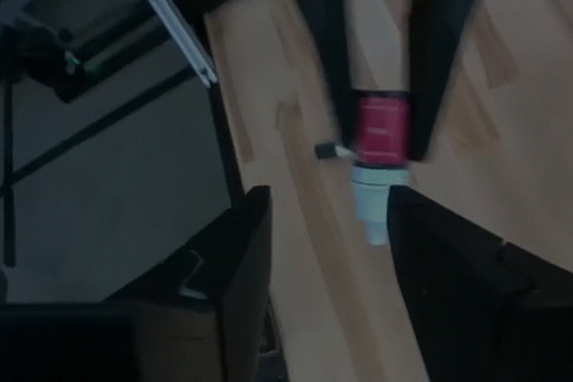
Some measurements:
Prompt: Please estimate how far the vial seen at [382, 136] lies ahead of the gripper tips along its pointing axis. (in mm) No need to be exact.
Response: 24

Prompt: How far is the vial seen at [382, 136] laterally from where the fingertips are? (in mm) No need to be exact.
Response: 14 right

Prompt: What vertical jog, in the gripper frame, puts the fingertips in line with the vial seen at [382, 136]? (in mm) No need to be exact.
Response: 9 up

